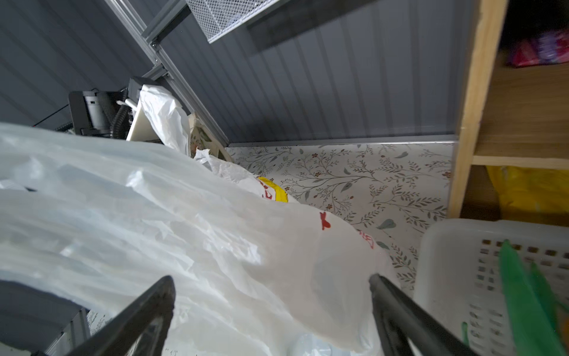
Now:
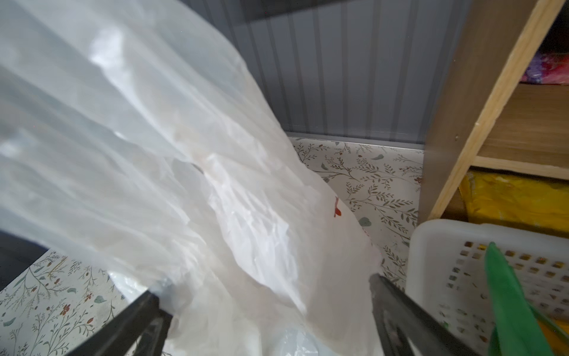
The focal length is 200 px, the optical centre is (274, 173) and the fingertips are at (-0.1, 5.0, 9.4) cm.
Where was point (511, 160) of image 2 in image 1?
[511, 157]
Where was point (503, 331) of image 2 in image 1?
[516, 330]
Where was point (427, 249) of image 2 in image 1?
[438, 250]
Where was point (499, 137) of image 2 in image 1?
[501, 132]
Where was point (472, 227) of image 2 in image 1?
[487, 225]
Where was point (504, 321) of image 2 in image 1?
[517, 321]
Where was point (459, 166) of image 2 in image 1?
[460, 166]
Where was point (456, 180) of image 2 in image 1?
[462, 179]
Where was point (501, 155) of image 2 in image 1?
[501, 151]
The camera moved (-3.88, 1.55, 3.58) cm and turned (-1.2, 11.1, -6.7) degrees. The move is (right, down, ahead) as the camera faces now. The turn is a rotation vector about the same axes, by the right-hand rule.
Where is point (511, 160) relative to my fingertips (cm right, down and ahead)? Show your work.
Same point in image 1: (511, 157)
Lens distortion: small
Corrected for the turn = (511, 157) rotated by (1.2, -11.1, 6.7) degrees = (435, 177)
Parallax in x = 435 - 511 = -76 px
Pixels from centre = 435 - 274 = 161 px
Depth = (focal length * move right - pixels from centre * move ahead) / parallax = (200 * (-3.88) - 161 * 3.58) / (-76) = (-776 - 576.38) / (-76) = -1352.38 / (-76) = 17.8 cm
Right of the camera ~ 21.2 cm
Down from the camera ~ -1.0 cm
From the fingertips = (right, down, depth) - fingertips = (21.2, -1.0, 17.8) - (-0.1, 5.0, 9.4) = (21.3, -6.0, 8.4) cm
Between the fingers? no
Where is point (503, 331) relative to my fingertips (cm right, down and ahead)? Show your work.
Same point in image 1: (516, 330)
Lens distortion: small
Corrected for the turn = (516, 330) rotated by (1.2, -11.1, 6.7) degrees = (421, 318)
Parallax in x = 421 - 503 = -82 px
Pixels from centre = 421 - 274 = 147 px
Depth = (focal length * move right - pixels from centre * move ahead) / parallax = (200 * (-3.88) - 147 * 3.58) / (-82) = (-776 - 526.26) / (-82) = -1302.26 / (-82) = 15.9 cm
Right of the camera ~ 18.2 cm
Down from the camera ~ 11.7 cm
From the fingertips = (right, down, depth) - fingertips = (18.2, 11.7, 15.9) - (-0.1, 5.0, 9.4) = (18.3, 6.7, 6.5) cm
Between the fingers? no
